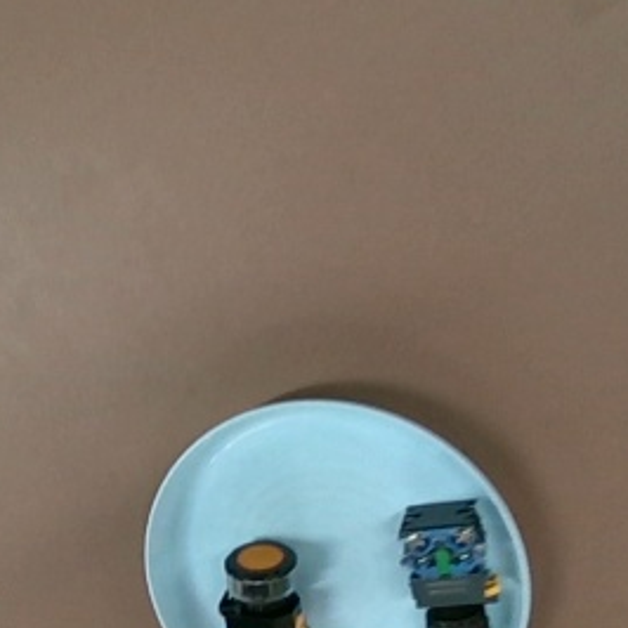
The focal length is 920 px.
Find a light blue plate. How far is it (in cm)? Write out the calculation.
Location: (308, 475)
Endpoints: (147, 574), (527, 574)
Span in the image = 527 − 147 = 380 px
Actual span ≈ 18.5 cm
Depth = focal length × actual span ÷ span in the image = 920 × 18.5 ÷ 380 = 44.8 cm
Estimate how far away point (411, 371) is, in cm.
40.8
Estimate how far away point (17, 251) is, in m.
0.442
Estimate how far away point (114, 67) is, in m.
0.398
